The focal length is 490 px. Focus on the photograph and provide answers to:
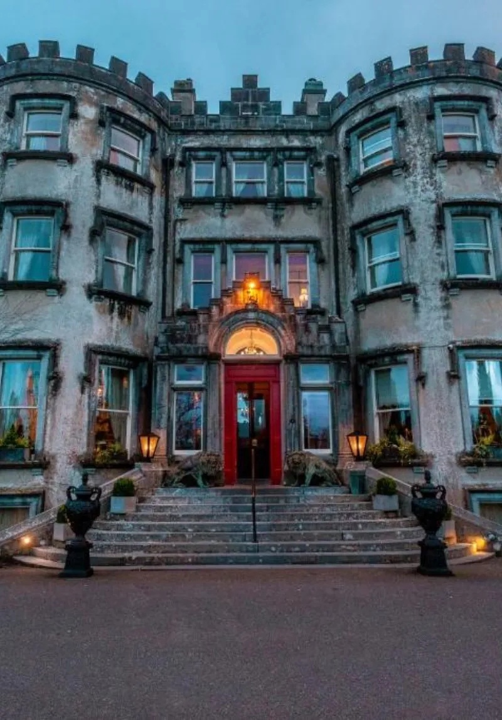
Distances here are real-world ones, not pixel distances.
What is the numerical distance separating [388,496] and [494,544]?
2.26 metres

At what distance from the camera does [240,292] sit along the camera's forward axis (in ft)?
46.8

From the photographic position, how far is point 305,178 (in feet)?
53.9

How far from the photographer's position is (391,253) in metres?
14.4

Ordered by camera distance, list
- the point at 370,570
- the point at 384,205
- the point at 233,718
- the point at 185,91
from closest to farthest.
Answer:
the point at 233,718 < the point at 370,570 < the point at 384,205 < the point at 185,91

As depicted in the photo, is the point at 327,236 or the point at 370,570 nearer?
the point at 370,570

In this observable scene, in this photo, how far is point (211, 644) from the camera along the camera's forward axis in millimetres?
4922

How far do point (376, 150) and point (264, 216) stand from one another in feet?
13.0

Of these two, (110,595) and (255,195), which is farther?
(255,195)

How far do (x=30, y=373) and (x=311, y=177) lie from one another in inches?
422

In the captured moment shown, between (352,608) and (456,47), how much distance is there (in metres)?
15.9

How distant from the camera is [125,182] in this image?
14.8m

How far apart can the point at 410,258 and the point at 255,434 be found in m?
6.69

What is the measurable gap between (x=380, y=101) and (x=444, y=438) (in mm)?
10345

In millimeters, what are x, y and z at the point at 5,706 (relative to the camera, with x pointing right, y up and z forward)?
(-1825, -2584, 3654)

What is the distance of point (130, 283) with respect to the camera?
14.7 m

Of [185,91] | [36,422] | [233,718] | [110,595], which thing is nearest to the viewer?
[233,718]

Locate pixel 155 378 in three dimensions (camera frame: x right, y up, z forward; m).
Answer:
(-2.67, -0.51, 13.71)

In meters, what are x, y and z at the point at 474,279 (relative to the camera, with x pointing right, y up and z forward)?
(6.07, 2.20, 13.31)

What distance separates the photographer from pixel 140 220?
14.9 meters

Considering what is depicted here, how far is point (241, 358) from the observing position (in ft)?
46.5

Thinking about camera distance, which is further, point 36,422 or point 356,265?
point 356,265

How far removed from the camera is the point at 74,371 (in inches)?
501
